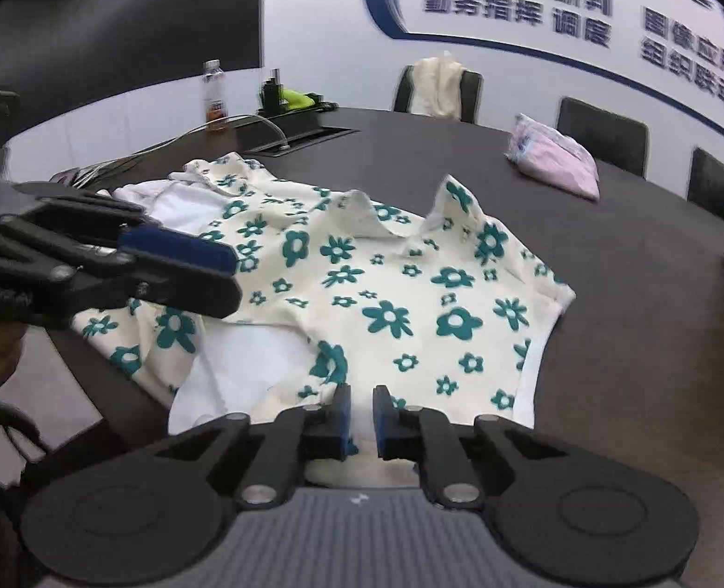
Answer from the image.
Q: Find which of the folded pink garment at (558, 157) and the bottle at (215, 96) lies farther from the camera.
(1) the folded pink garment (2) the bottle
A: 2
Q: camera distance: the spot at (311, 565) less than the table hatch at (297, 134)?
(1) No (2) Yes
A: 2
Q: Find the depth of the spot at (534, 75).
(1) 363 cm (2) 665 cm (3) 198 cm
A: 3
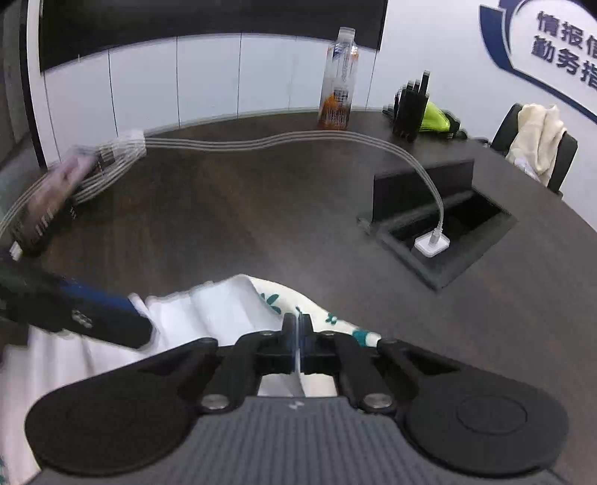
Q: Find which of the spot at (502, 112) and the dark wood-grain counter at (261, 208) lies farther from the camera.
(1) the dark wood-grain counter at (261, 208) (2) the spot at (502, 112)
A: 2
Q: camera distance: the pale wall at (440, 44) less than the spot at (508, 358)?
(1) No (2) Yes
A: 1
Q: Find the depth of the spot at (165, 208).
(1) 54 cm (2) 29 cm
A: 2
